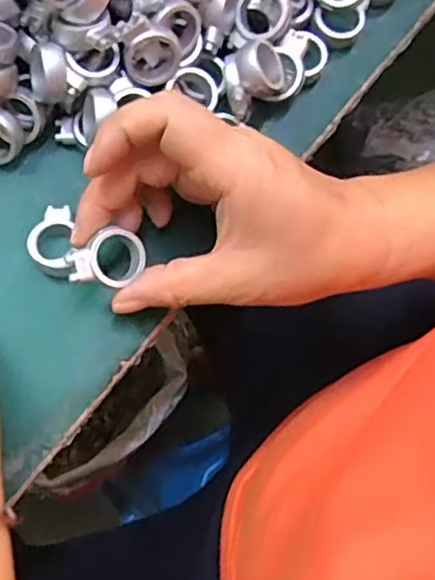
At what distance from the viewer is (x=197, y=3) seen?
294 mm

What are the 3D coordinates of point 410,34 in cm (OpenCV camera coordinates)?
(9.8, -13.5, 35.1)

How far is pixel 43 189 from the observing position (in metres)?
0.298

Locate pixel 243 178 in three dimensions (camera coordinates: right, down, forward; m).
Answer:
(0.008, -0.041, 0.235)

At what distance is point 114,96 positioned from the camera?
28.9cm

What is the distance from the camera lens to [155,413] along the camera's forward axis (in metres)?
0.455

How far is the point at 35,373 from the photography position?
0.915ft

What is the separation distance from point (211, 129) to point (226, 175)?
17 mm

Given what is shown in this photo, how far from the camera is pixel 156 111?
22.7cm

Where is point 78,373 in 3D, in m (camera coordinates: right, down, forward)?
(-0.065, 0.039, 0.282)

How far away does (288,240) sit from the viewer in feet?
0.807

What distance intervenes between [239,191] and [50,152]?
11.6 centimetres

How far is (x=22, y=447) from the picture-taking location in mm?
269

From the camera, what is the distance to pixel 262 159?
9.34 inches

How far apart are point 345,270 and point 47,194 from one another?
143 mm

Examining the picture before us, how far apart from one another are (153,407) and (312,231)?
0.246 metres
